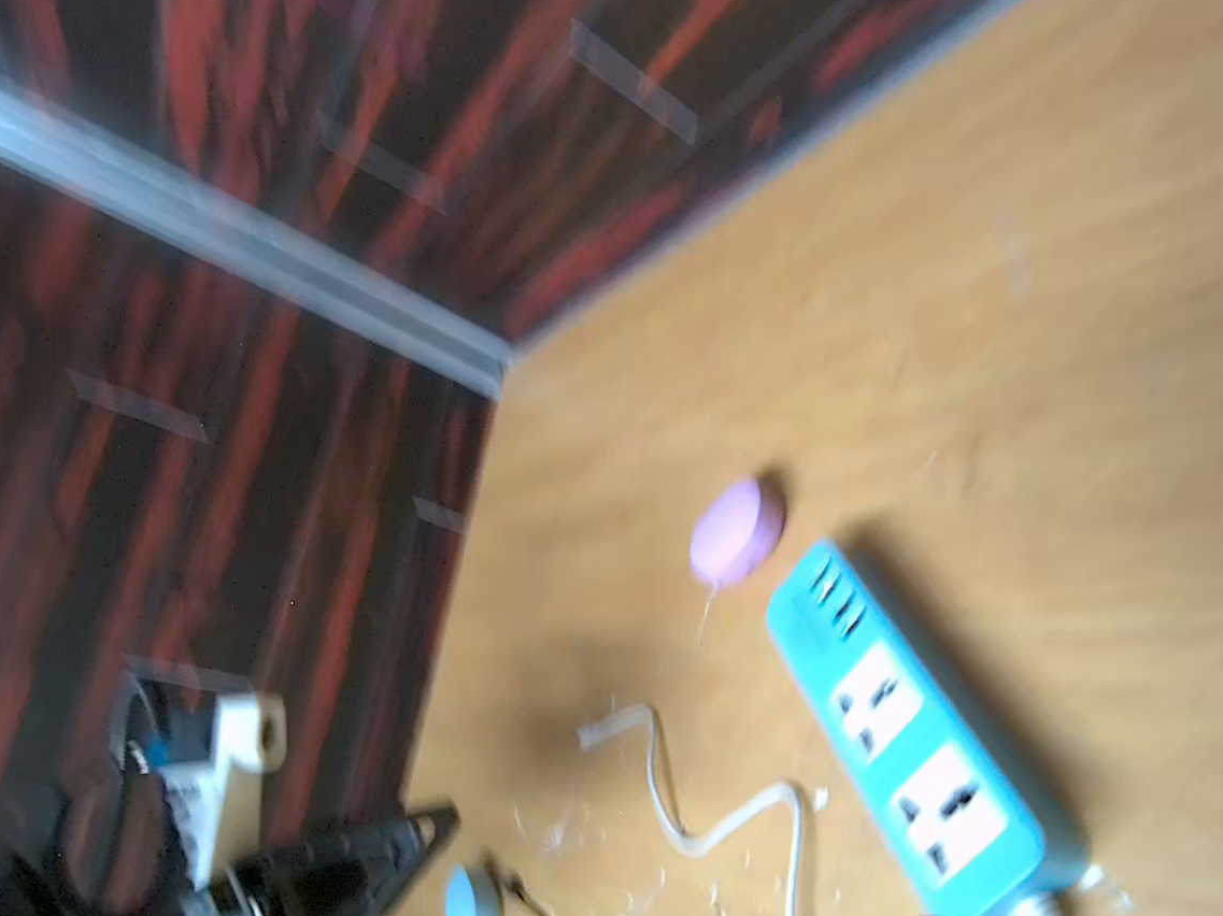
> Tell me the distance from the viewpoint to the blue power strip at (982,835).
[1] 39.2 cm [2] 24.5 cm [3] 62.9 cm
[2] 24.5 cm
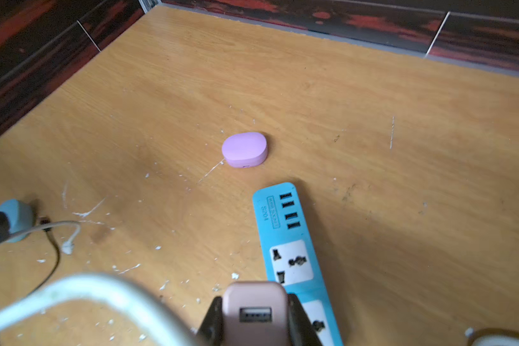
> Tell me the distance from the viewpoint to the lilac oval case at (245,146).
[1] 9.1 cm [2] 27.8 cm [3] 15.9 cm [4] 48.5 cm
[2] 27.8 cm
